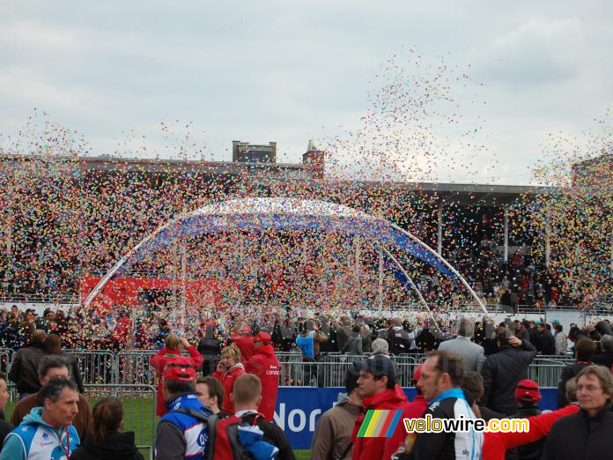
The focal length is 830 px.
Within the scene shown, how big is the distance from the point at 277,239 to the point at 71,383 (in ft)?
60.4

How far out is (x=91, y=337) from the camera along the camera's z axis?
1695 cm

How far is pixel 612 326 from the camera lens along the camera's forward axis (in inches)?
686

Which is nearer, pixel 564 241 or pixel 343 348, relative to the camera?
pixel 343 348

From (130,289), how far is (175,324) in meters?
2.07

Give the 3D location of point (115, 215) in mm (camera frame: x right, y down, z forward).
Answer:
(-5249, -400, 22856)

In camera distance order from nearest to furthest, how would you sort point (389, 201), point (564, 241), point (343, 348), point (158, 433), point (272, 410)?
1. point (158, 433)
2. point (272, 410)
3. point (343, 348)
4. point (389, 201)
5. point (564, 241)

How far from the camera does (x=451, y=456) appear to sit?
4179mm

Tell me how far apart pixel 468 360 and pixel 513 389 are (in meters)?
0.89

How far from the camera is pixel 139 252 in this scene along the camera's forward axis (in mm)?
21526

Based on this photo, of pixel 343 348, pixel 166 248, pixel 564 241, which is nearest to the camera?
pixel 343 348

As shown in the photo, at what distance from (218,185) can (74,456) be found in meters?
22.4

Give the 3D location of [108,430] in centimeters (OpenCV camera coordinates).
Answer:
(-112, 113, 470)

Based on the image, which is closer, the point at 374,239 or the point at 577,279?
the point at 374,239

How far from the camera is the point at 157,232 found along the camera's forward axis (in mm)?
20860

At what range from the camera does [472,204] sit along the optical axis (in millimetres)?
35121

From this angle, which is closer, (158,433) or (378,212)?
(158,433)

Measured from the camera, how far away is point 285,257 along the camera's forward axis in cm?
2370

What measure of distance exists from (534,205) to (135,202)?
16176mm

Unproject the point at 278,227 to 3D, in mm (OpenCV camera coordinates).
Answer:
(-733, -58, 21977)

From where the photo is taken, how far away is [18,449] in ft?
16.0

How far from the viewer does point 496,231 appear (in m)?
36.4

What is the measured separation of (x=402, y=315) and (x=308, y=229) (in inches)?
156
